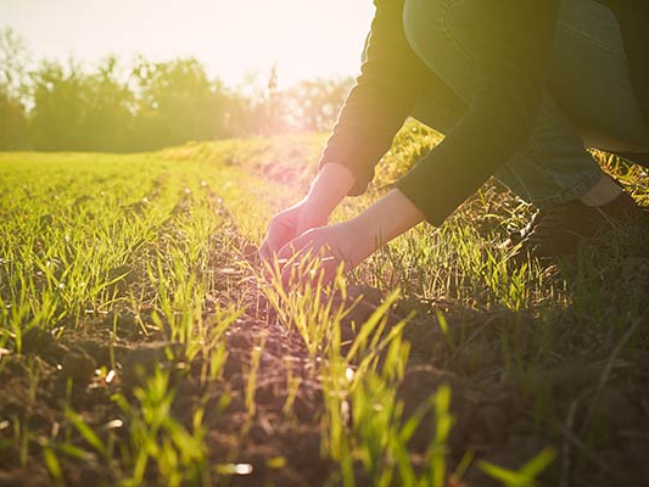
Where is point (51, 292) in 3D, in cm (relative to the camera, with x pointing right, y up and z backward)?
(-68, -12, -119)

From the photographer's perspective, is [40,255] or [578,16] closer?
[578,16]

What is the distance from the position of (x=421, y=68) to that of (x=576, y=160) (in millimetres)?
693

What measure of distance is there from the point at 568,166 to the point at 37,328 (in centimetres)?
158

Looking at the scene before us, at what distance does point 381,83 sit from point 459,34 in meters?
0.39

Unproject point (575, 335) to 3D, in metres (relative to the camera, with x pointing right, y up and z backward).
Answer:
(0.57, -0.21, -1.08)

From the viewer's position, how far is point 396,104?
184 centimetres

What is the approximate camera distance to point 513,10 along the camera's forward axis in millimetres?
1292

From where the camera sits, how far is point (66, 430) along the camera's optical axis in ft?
2.35

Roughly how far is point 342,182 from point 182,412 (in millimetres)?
1087

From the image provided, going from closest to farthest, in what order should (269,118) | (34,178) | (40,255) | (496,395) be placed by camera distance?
(496,395)
(40,255)
(34,178)
(269,118)

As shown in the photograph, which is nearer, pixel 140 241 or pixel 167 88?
pixel 140 241

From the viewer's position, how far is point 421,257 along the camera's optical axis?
5.66ft

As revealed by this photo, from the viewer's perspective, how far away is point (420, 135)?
14.0 ft

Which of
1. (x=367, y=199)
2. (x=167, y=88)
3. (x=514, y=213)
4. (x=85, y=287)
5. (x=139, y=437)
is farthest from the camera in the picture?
(x=167, y=88)

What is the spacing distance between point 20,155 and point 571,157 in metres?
26.7

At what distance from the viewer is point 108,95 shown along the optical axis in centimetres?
4417

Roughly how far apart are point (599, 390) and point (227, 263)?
4.41 feet

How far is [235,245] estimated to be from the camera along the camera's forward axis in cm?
220

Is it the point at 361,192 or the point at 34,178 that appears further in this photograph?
the point at 34,178

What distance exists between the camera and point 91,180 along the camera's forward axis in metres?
6.48

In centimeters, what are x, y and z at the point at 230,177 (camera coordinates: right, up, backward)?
(-148, 105, -753)

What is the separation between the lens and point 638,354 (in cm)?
93
